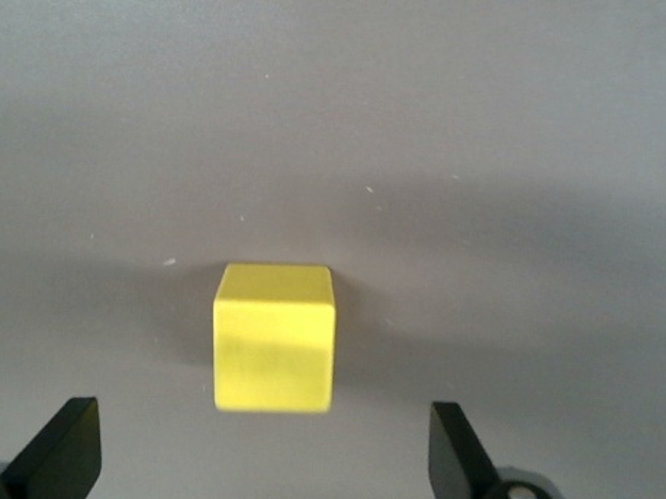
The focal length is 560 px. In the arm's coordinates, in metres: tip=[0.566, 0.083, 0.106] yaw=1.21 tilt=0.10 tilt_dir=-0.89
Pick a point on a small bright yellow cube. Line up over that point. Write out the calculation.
Small bright yellow cube: pixel (272, 309)
Going straight down, the gripper lands at: (286, 326)
Error right in the picture ≈ -0.006 m
Error up in the picture ≈ 0.007 m
Picture right, in the arm's axes = (cos(yaw), sin(yaw)) = (cos(1.21), sin(1.21)) = (0.353, 0.936)
Picture up, in the arm's axes = (-sin(yaw), cos(yaw)) = (-0.936, 0.353)
Move = error right · picture right + error up · picture up = -0.006 · (0.353, 0.936) + 0.007 · (-0.936, 0.353) = (-0.009, -0.003) m
New position = tip + move = (0.566, 0.083) + (-0.009, -0.003) = (0.557, 0.080) m
Length of the move = √((-0.009)² + (-0.003)²) = 0.009 m
Already lined up (within 0.02 m)? 0.009 < 0.02, so yes
